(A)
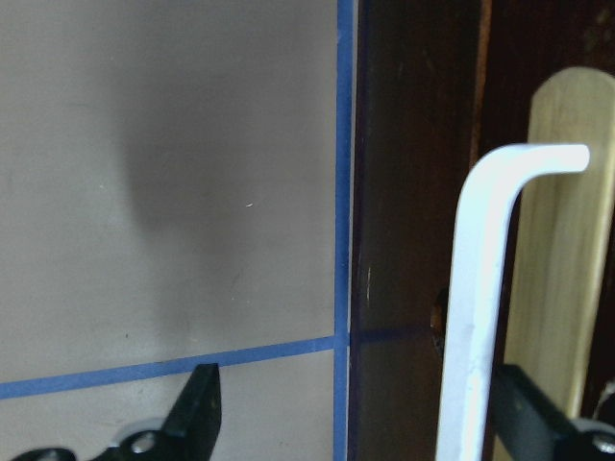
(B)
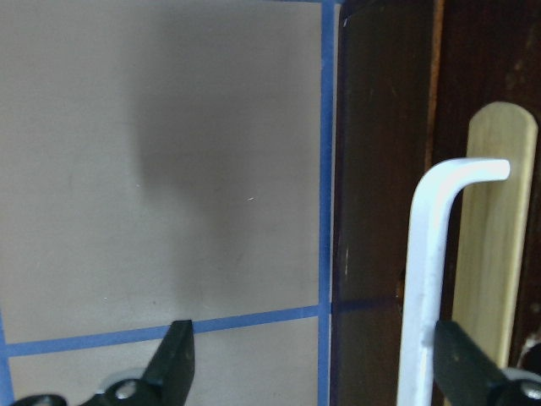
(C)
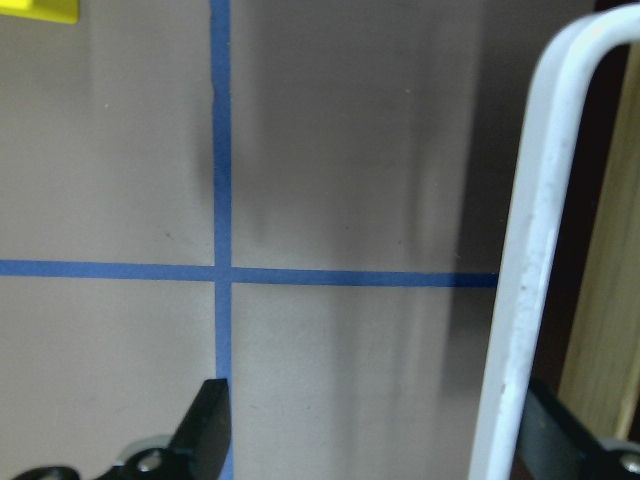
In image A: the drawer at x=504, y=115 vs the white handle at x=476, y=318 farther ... the drawer
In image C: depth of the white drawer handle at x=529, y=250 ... 5.2 in
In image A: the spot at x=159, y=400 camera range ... 10.9 in
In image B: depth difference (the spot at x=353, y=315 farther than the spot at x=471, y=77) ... 4.8 in
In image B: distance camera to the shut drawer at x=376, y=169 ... 9.6 in
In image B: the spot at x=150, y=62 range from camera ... 10.4 in
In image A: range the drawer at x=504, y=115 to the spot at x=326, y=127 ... 5.1 in
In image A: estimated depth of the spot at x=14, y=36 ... 8.6 in
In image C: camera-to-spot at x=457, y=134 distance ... 10.6 in
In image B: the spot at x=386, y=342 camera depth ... 9.7 in
